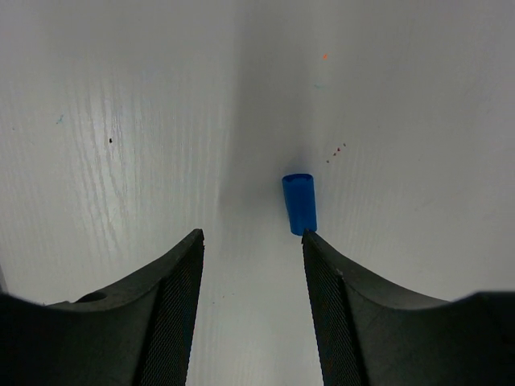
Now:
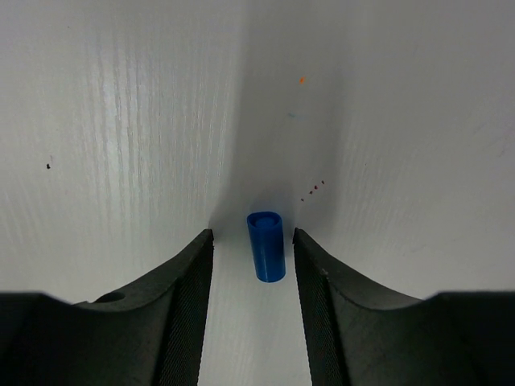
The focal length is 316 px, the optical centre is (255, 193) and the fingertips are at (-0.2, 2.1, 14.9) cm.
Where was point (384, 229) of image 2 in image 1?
[397, 185]
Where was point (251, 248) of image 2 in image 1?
[284, 206]
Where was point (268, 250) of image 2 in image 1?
[302, 205]
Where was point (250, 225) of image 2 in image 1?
[286, 182]
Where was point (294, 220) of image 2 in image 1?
[321, 181]
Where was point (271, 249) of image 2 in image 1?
[305, 205]
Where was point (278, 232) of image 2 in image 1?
[310, 187]
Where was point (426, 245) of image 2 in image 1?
[433, 199]
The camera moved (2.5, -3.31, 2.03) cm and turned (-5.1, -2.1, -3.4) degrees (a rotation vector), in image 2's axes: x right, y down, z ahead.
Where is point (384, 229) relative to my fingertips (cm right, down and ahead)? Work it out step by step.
Same point in image 1: (397, 185)
Lens distortion: small
Corrected for the turn = (397, 185) rotated by (5.1, 2.1, 3.4) degrees = (413, 165)
Disparity in y = 165 − 229 = -64 px
Pixels from centre = 165 − 193 = -28 px
Depth = (focal length × move down − pixels from centre × move ahead) ÷ disparity = (316 × (-3.31) − (-28) × 2.03) ÷ (-64) = (-1045.96 − (-56.84)) ÷ (-64) = -989.12 ÷ (-64) = 15.5 cm
Right of the camera = (x − centre x) × depth ÷ focal length = (384 − 255) × 15.5 ÷ 316 = 6.3 cm
Down from the camera = (y − centre y) × depth ÷ focal length = (229 − 193) × 15.5 ÷ 316 = 1.8 cm
From the fingertips = (right, down, depth) − fingertips = (6.3, 1.8, 15.5) − (-0.2, 2.1, 14.9) = (6.5, -0.3, 0.6) cm
Between the fingers? no
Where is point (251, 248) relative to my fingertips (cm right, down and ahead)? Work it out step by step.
Same point in image 1: (284, 206)
Lens distortion: small
Corrected for the turn = (284, 206) rotated by (5.1, 2.1, 3.4) degrees = (296, 180)
Disparity in y = 180 − 248 = -68 px
Pixels from centre = 180 − 193 = -13 px
Depth = (focal length × move down − pixels from centre × move ahead) ÷ disparity = (316 × (-3.31) − (-13) × 2.03) ÷ (-68) = (-1045.96 − (-26.39)) ÷ (-68) = -1019.57 ÷ (-68) = 15.0 cm
Right of the camera = (x − centre x) × depth ÷ focal length = (251 − 255) × 15.0 ÷ 316 = -0.2 cm
Down from the camera = (y − centre y) × depth ÷ focal length = (248 − 193) × 15.0 ÷ 316 = 2.6 cm
From the fingertips = (right, down, depth) − fingertips = (-0.2, 2.6, 15.0) − (-0.2, 2.1, 14.9) = (0.0, 0.5, 0.1) cm
Between the fingers? yes
